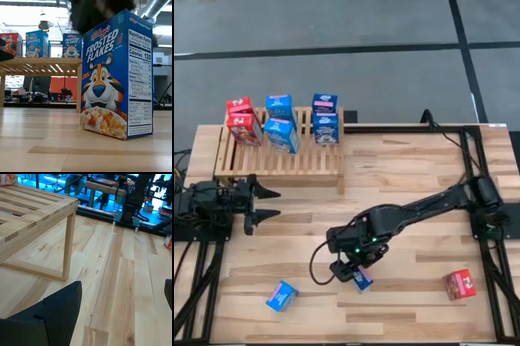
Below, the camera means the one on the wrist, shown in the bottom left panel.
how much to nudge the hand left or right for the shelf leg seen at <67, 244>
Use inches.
left by 3.5
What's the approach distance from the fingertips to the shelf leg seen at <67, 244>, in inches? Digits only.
7.8
